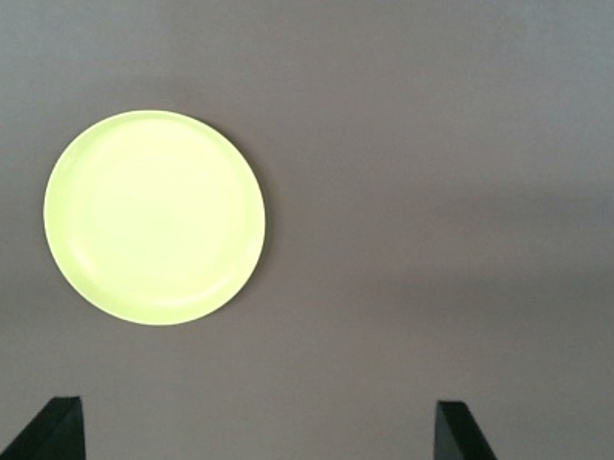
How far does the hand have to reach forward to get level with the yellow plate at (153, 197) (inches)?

13.9 inches along the approach axis.

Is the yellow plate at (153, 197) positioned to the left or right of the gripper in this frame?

The answer is left.

